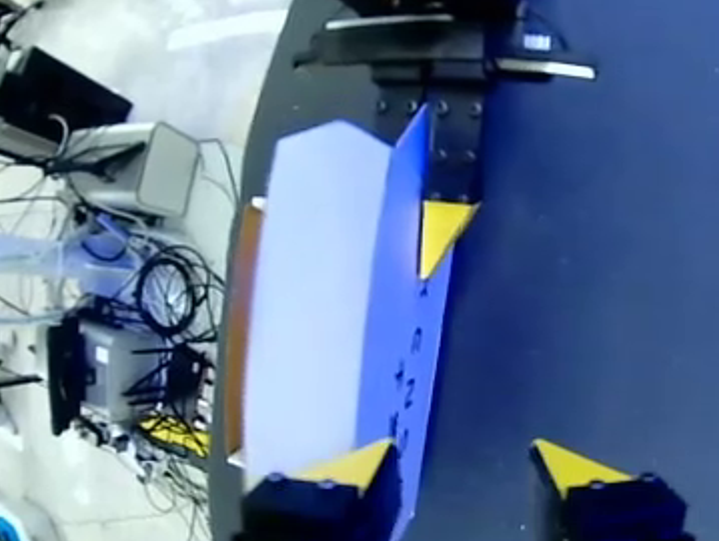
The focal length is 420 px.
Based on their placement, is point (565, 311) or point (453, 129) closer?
point (453, 129)

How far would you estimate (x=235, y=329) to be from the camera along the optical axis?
312 millimetres

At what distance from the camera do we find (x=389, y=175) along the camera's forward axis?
0.134m

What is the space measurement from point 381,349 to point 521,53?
0.131 meters

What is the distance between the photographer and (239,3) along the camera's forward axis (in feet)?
4.350

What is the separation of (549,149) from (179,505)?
156.7 cm

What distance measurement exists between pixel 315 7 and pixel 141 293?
1037mm

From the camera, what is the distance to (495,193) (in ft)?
0.959

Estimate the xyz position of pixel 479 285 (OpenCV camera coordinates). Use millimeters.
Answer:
(85, 11, 291)

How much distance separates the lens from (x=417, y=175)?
16.0cm

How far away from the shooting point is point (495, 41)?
0.146 meters

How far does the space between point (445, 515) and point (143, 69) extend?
1.811 meters

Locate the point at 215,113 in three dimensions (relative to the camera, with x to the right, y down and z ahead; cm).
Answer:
(-50.1, -51.1, 127.5)

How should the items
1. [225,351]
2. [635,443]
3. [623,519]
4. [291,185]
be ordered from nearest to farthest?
[623,519] < [291,185] < [635,443] < [225,351]

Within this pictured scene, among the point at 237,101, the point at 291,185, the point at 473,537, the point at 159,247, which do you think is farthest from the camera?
the point at 237,101

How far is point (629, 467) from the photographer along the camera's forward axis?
0.249 meters

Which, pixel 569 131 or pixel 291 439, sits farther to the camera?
pixel 569 131

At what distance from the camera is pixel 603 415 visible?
25.9 centimetres

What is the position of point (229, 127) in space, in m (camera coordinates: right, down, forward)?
(-0.434, -0.449, 1.251)

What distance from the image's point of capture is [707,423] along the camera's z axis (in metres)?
0.233

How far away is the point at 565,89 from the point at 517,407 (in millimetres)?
253

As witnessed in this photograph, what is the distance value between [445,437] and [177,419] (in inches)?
42.78
